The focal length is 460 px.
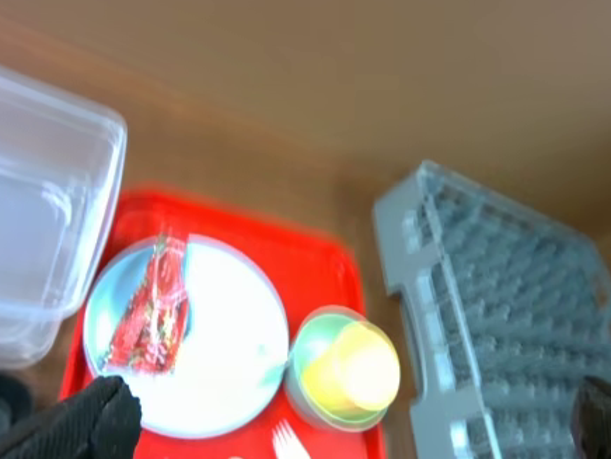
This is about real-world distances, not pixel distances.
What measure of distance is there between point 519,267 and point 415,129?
10.89 inches

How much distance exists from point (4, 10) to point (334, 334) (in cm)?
48.4

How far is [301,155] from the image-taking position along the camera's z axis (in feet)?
2.23

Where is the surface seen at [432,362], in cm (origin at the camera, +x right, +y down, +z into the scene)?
(14.9, 15.6, 51.7)

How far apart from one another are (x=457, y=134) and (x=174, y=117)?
40.9 cm

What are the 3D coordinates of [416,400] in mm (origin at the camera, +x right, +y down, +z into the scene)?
(133, 204, 527)

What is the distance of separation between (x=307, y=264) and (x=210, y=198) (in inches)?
5.43

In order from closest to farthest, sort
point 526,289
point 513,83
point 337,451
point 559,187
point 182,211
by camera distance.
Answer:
point 337,451
point 182,211
point 513,83
point 526,289
point 559,187

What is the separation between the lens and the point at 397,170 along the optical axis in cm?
74.5

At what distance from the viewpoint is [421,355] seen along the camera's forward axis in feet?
1.75

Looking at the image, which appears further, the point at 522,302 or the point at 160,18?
the point at 522,302

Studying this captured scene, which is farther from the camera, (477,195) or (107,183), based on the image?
(477,195)

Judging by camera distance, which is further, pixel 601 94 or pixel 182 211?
pixel 601 94

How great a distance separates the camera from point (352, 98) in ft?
2.05

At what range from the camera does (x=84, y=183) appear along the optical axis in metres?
0.46

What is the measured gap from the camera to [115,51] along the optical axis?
55.4 cm

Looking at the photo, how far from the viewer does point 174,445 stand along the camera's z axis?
377 mm

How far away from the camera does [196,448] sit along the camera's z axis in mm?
384

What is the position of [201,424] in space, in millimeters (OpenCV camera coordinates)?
(-86, 163, 387)

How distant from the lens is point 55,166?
44.4cm

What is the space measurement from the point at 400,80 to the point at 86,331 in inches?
18.46

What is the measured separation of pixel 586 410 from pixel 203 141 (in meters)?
0.56

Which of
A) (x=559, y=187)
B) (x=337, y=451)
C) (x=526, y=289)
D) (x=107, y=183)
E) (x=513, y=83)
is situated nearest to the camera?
(x=107, y=183)
